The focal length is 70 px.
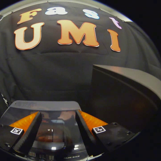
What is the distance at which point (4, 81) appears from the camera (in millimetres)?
459

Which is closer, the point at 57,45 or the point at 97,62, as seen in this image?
the point at 57,45

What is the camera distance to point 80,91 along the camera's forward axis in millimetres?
700

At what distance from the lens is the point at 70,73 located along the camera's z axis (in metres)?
0.619

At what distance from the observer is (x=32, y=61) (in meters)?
0.508

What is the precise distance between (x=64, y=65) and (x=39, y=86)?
313mm

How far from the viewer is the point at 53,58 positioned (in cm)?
54.9

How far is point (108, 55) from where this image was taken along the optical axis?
0.666 m

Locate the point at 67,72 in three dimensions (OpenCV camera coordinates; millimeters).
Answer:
(-111, -80, 611)

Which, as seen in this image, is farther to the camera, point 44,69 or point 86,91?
point 86,91

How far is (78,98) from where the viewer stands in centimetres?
72.1

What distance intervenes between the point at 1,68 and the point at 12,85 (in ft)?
0.854

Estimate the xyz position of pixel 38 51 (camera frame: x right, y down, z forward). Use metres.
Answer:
(-0.328, -0.291, 0.501)

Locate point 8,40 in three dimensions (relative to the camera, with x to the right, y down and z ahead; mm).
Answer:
(-674, -516, 355)

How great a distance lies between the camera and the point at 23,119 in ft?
0.262

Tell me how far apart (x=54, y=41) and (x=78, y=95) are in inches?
24.19

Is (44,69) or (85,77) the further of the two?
(85,77)

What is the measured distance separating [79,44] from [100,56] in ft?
0.767

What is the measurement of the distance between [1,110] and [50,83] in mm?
704

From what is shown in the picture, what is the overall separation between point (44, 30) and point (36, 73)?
1.587 ft

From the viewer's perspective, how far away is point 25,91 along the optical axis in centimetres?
57.1
